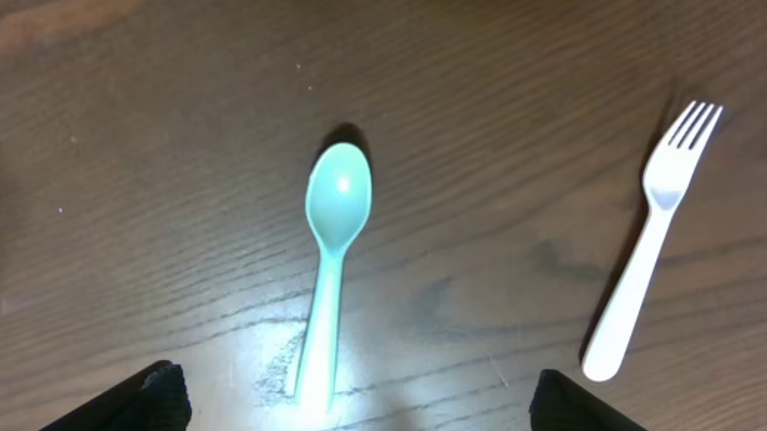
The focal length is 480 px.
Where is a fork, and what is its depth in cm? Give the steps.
Location: (673, 163)
Edges: (588, 377), (697, 104)
Size in pixels = √((697 − 588)² + (377 − 104)²) = 294 px
Real size ≈ 15.6 cm
Depth = focal length × real size / size in pixels = 480 × 15.6 / 294 = 25.5 cm
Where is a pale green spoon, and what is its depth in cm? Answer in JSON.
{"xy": [338, 197], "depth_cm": 23.9}
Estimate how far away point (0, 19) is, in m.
0.223
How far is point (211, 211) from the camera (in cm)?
24.9
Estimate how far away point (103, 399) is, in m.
0.079
